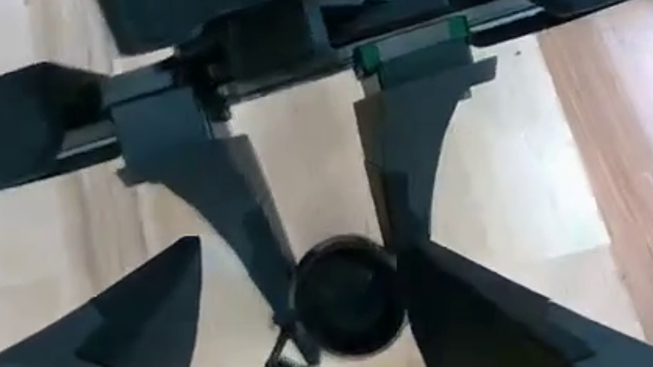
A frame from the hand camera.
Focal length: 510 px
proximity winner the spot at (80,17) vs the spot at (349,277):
The spot at (349,277).
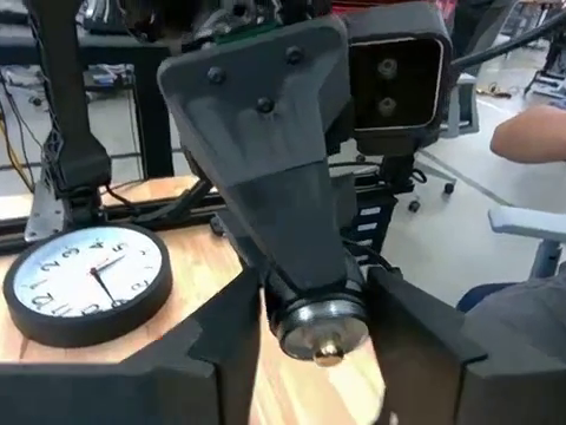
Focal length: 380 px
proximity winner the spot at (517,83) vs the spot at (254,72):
The spot at (254,72).
